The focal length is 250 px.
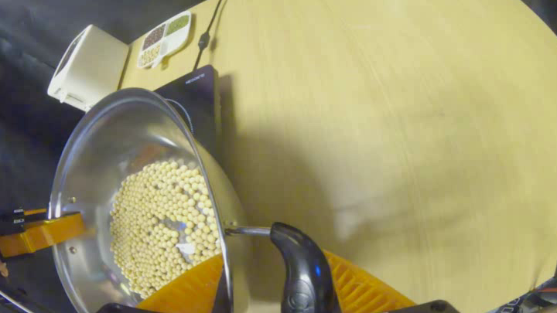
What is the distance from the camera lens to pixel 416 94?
0.27 m

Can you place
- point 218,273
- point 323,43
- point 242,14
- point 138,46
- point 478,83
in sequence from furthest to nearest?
point 138,46
point 242,14
point 323,43
point 478,83
point 218,273

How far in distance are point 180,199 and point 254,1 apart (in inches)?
18.48

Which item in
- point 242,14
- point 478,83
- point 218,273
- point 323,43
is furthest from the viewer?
point 242,14

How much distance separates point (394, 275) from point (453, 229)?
0.289 feet

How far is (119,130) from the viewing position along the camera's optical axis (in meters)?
0.20

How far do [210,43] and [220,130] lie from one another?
25.8 centimetres

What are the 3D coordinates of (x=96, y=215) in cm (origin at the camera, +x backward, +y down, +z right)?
(-22.6, 7.9, -21.3)

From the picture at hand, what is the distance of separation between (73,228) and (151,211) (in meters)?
0.12

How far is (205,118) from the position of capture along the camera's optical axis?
30.7 centimetres

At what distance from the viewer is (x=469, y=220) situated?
20.6cm

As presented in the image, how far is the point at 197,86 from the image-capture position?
32.9 centimetres

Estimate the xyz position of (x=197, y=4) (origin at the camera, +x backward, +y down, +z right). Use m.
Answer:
(-0.496, -0.441, -0.204)

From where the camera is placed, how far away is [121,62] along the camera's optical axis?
52.0cm

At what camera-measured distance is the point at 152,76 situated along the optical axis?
47.1 cm

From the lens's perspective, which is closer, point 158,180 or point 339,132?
point 158,180

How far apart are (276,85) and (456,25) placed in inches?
12.50

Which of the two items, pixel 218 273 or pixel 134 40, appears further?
pixel 134 40

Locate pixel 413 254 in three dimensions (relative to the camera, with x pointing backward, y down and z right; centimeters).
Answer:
(-22.3, 12.2, 14.9)

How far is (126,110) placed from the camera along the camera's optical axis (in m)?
0.18

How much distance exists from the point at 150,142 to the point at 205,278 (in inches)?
6.25

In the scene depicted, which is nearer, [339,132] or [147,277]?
[147,277]

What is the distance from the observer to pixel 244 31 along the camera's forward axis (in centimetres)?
40.5
